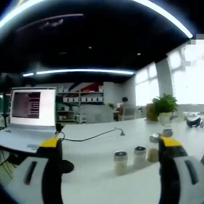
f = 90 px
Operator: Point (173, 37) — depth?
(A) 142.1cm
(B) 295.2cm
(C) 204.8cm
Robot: (A) 142.1cm
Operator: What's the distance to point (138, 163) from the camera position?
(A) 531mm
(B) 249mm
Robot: (B) 249mm
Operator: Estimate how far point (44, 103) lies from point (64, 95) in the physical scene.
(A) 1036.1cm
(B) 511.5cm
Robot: (B) 511.5cm
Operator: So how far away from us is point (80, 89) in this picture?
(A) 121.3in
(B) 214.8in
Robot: (B) 214.8in
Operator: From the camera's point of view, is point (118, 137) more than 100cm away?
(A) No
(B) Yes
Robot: (A) No
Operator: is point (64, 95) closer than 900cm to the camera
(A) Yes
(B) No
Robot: (A) Yes
